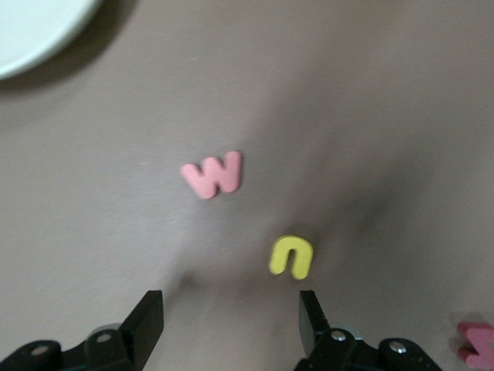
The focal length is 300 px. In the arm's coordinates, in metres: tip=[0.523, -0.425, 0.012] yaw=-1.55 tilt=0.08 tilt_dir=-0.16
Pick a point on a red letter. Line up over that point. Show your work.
Red letter: at (476, 344)
Spot straight below the gripper: (232, 287)
Error right in the picture ≈ 0.150 m
Error up in the picture ≈ -0.036 m
Picture right, in the arm's axes = (cos(yaw), sin(yaw)) = (cos(-1.55), sin(-1.55)) = (0.021, -1.000)
Picture up, in the arm's axes = (-sin(yaw), cos(yaw)) = (1.000, 0.021)
Move = error right × picture right + error up × picture up = 0.150 × (0.021, -1.000) + (-0.036) × (1.000, 0.021) = (-0.033, -0.151) m
Goal = tip + move = (0.523, -0.425) + (-0.033, -0.151) = (0.490, -0.576) m
Length of the move = √((-0.033)² + (-0.151)²) = 0.155 m
Lined up already (within 0.02 m)? 0.155 ≥ 0.02, so no
